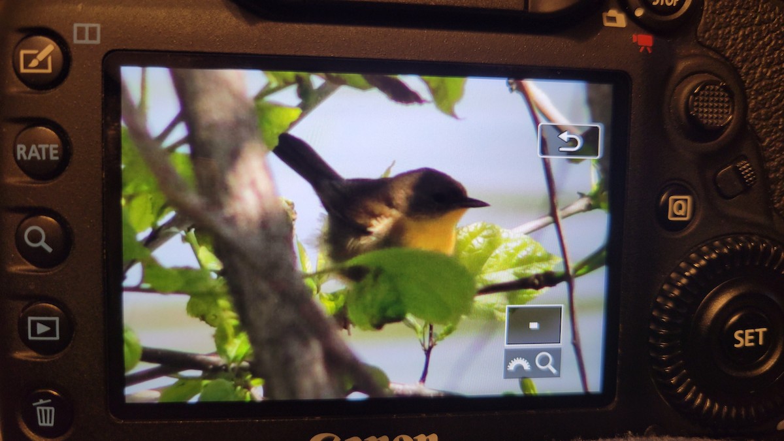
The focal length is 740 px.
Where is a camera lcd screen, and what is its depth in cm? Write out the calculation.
Position in the image: (408, 306)
Endpoints: (106, 239), (616, 227)
Apparent span = sqrt((616 - 106)^2 + (239 - 227)^2) = 510 px
Physical span: about 7.0 cm
Depth = focal length * physical span / apparent span = 740 * 7.0 / 510 = 10.2 cm
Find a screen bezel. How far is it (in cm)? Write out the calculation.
Position in the image: (342, 404)
Endpoints: (103, 239), (620, 235)
Apparent span = sqrt((620 - 103)^2 + (239 - 235)^2) = 517 px
Physical span: about 7.1 cm
Depth = focal length * physical span / apparent span = 740 * 7.1 / 517 = 10.2 cm
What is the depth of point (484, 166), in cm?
10.2
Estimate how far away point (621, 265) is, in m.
0.105
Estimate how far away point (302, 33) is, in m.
0.098
